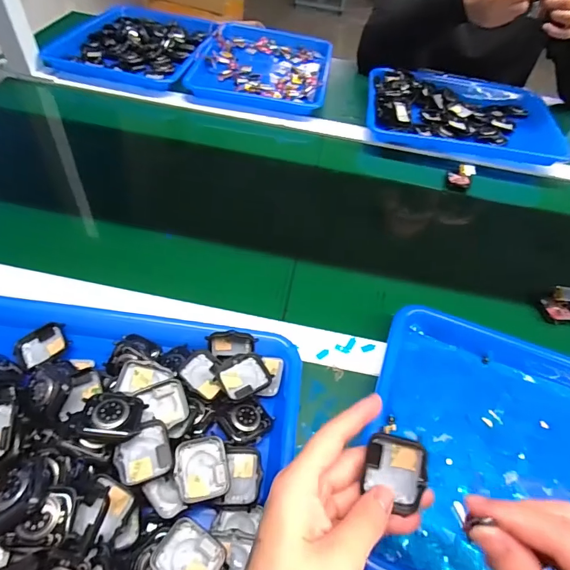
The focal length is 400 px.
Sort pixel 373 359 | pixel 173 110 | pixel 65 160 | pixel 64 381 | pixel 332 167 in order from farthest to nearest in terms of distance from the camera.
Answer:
pixel 65 160 → pixel 173 110 → pixel 332 167 → pixel 373 359 → pixel 64 381

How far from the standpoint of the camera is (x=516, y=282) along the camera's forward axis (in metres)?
1.053

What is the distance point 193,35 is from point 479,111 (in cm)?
58.1

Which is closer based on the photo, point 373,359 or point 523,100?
point 373,359

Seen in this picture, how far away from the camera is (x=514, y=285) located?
105.8 cm

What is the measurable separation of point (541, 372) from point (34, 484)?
0.454 metres

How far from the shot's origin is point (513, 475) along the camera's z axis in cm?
34.8

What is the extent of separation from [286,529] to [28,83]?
2.693ft

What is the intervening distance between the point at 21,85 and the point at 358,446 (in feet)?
2.659

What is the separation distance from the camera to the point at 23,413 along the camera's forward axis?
32.3cm

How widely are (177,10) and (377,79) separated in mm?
1263

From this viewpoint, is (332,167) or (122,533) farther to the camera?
(332,167)

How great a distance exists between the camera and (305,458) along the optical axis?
239 mm

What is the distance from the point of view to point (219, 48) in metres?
0.794

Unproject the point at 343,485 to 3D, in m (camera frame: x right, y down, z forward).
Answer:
(0.037, 0.127, 0.257)

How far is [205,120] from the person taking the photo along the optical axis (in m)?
0.705

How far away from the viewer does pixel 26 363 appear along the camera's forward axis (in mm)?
361

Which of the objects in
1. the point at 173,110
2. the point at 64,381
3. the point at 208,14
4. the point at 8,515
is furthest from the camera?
the point at 208,14

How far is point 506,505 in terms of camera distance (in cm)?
21.0

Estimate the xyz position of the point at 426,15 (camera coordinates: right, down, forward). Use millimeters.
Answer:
(286, -545, 817)

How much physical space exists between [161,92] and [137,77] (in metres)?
0.054

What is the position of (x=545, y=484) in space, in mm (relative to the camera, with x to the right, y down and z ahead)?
(225, 172, 349)

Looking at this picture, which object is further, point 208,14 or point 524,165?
point 208,14
